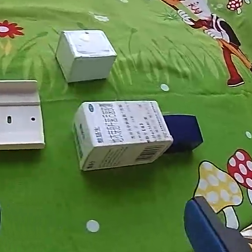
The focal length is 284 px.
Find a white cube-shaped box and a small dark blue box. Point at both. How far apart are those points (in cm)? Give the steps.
White cube-shaped box: pixel (85, 54), depth ≈ 25.4 cm
Small dark blue box: pixel (183, 132), depth ≈ 24.9 cm
Difference in the image plane ≈ 11.4 cm
Depth difference = 25.4 − 24.9 = 0.5 cm
Distance = √(difference in the image plane² + depth difference²) = √(11.4² + 0.5²) = 11.4 cm
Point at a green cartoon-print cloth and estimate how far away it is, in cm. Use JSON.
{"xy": [49, 194], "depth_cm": 20.9}
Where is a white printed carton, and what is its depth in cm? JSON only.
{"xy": [121, 134], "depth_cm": 20.9}
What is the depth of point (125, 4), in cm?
39.3
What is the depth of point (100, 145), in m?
0.198
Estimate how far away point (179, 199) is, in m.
0.236
